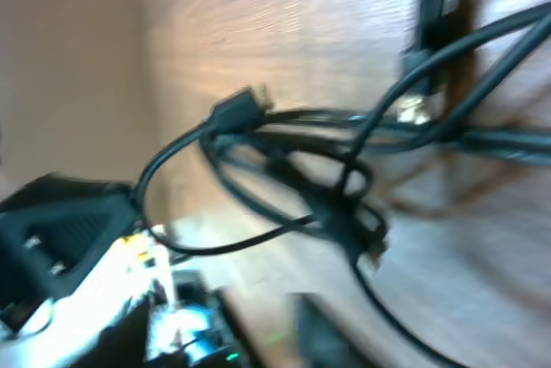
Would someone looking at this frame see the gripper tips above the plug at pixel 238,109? No.
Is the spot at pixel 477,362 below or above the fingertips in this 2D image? Below.
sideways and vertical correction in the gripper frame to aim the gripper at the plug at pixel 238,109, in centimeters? Right: 0.4cm, then up: 3.9cm.
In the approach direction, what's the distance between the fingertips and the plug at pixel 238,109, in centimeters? 8.3cm.
